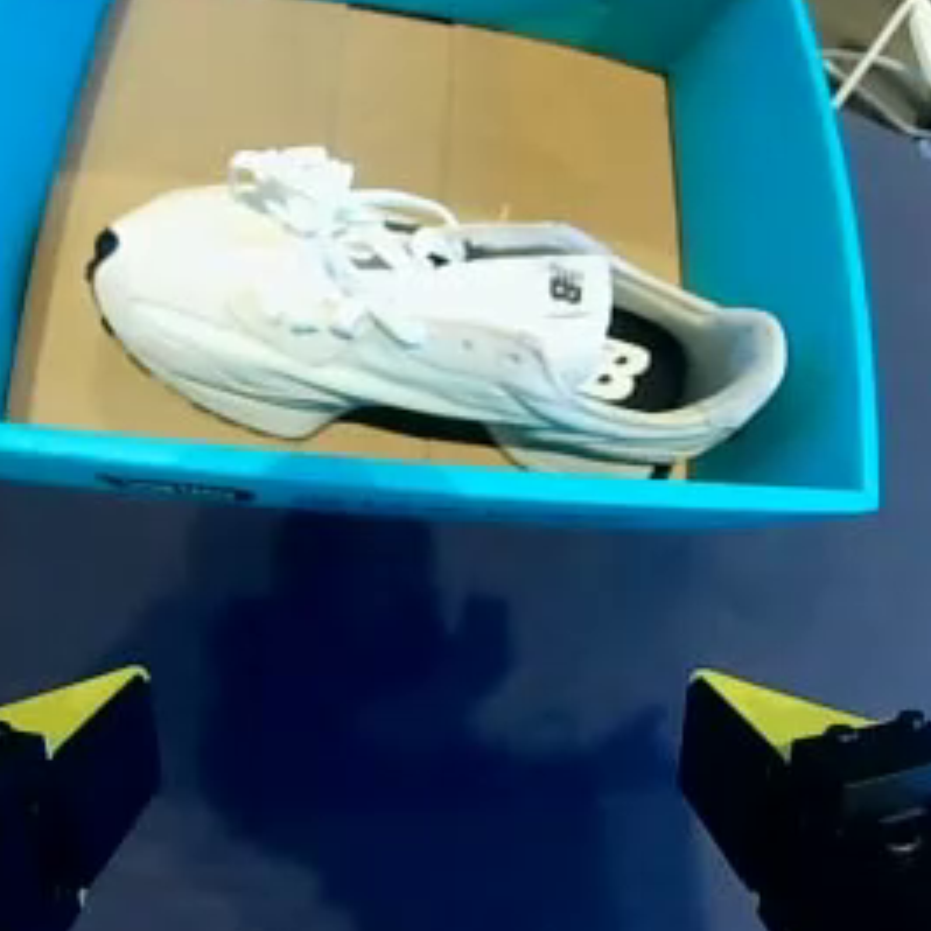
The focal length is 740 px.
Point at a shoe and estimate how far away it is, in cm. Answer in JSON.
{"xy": [292, 299], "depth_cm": 27.1}
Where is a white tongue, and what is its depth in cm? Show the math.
Location: (558, 299)
Endpoints: (435, 322), (607, 322)
Size in pixels = 607 − 435 = 172 px
True size ≈ 6.0 cm
Distance from the camera = focal length × true size ÷ size in pixels = 740 × 6.0 ÷ 172 = 25.8 cm
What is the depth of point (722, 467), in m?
0.356
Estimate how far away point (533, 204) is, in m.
0.395
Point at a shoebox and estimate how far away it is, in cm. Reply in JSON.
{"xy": [502, 29], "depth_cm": 40.8}
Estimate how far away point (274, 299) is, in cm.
27.3
